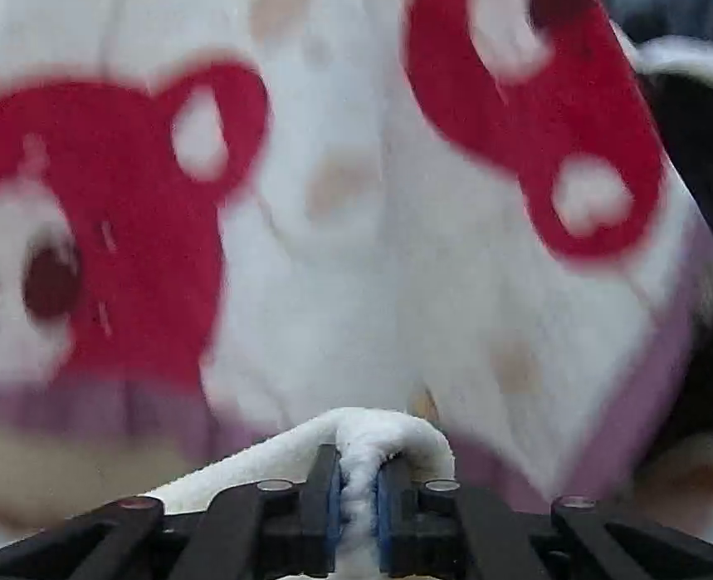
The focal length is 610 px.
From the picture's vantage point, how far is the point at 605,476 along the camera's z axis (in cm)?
33.4

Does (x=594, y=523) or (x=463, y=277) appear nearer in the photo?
(x=594, y=523)

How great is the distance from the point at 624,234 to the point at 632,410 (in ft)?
0.323

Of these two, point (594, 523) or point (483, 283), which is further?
point (483, 283)

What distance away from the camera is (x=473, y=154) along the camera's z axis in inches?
12.21

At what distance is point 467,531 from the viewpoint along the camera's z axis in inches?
3.21

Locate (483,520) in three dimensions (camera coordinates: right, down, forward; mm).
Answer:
(18, 33, 85)

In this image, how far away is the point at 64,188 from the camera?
29.3cm

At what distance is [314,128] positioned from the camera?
11.87 inches

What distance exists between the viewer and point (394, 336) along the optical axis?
0.324 metres

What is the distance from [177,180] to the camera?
11.81 inches

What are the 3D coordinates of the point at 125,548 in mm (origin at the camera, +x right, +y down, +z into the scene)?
(-31, 34, 74)

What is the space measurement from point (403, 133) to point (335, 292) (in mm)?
88

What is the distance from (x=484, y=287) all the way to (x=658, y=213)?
10.4 cm

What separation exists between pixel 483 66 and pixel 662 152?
0.345 feet

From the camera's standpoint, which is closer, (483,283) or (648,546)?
(648,546)

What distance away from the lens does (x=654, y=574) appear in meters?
0.073
